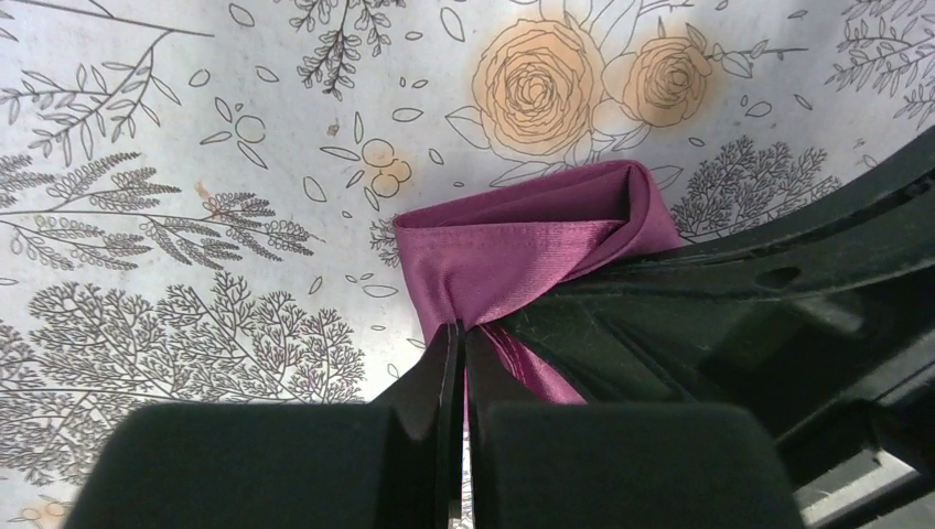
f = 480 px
(1) Is the width of the cloth seen at (495, 245) above 70 mm?
[A] Yes
[B] No
Solution: B
(2) What depth would a depth sensor at the camera report for the cloth seen at (495, 245)?
[A] 479 mm
[B] 258 mm
[C] 138 mm
Solution: C
(3) I'd like the real length of the cloth seen at (495, 245), please.
[A] 37 mm
[B] 80 mm
[C] 171 mm
[D] 17 mm
Solution: B
